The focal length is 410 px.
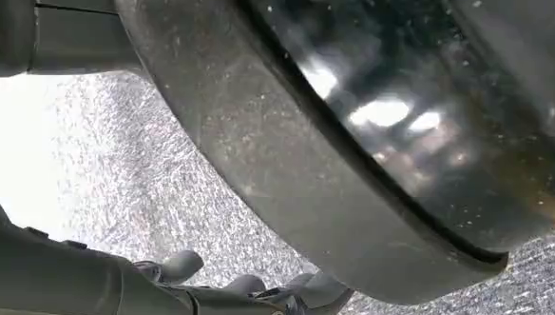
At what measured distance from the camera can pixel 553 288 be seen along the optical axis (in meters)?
0.520

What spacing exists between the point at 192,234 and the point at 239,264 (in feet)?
0.543

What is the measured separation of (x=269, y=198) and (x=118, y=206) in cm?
121.1

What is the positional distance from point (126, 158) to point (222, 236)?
468 millimetres

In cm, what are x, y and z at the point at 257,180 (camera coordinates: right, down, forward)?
(-0.3, 0.4, 6.4)

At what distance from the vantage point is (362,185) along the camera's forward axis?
2.34 inches

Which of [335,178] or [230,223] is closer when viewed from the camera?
[335,178]

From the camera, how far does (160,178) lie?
1073 mm

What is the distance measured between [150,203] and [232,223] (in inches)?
12.26

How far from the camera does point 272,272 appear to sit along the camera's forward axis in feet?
2.623

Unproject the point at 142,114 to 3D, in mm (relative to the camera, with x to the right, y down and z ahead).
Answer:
(-398, -125, 1182)

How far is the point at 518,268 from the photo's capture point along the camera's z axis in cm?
54.5

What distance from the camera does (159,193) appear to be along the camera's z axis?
106.2cm

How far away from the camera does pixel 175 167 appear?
3.416 ft

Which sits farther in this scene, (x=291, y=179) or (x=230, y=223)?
(x=230, y=223)

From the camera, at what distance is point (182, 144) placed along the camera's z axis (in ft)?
3.423

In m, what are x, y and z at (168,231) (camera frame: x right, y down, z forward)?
(-0.276, 0.187, 1.016)

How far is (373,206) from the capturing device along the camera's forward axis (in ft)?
0.202
